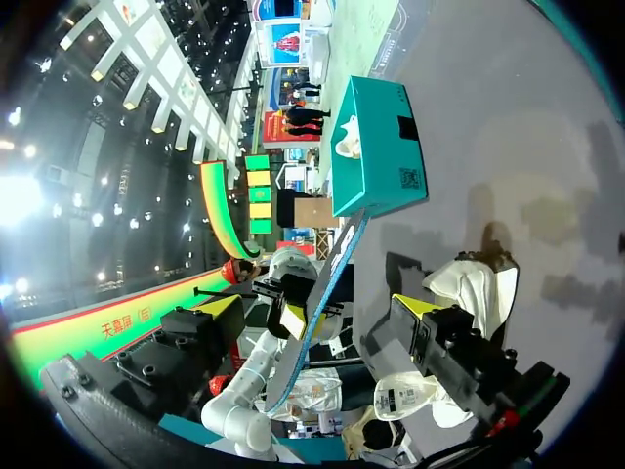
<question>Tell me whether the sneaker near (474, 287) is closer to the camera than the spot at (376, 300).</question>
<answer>Yes</answer>
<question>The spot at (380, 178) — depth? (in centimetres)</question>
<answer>That's 37 centimetres.</answer>
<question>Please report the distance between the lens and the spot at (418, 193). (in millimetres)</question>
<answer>Close to 375 millimetres.</answer>
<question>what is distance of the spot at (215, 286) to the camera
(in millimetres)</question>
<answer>Roughly 6892 millimetres.</answer>
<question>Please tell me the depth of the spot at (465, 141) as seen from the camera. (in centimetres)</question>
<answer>Looks like 25 centimetres.</answer>
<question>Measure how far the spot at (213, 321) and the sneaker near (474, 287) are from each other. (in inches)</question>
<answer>It's about 9 inches.</answer>
